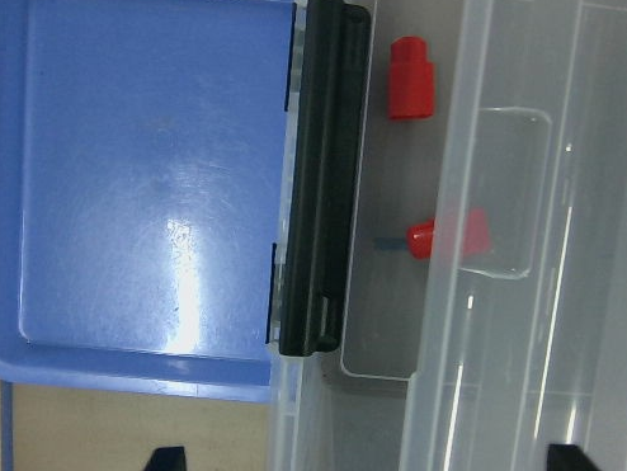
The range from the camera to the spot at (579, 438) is 317mm.
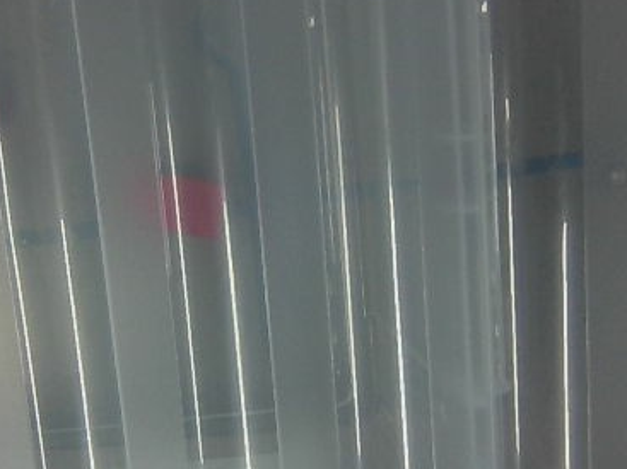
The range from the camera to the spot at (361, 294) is 299mm.
